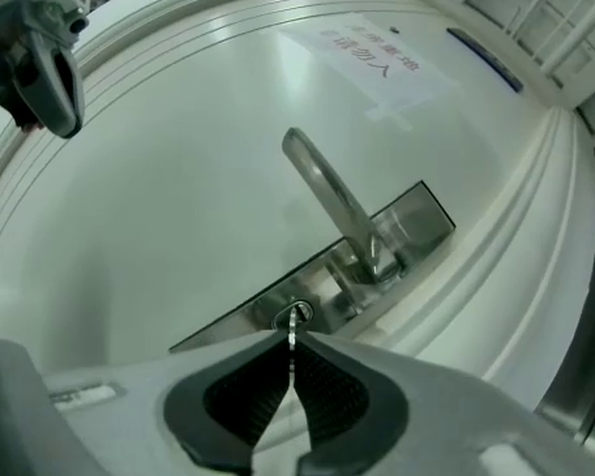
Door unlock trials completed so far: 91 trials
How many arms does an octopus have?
An octopus has eight arms.
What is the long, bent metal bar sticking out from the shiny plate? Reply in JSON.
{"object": "door handle"}
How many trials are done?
So far, 91 trials have been completed.
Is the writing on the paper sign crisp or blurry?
The writing on the sign looks blurry.
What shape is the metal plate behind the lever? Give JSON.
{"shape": "rectangle"}
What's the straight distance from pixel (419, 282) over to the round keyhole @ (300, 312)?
around 120 millimetres
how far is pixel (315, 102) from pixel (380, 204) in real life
around 162 millimetres
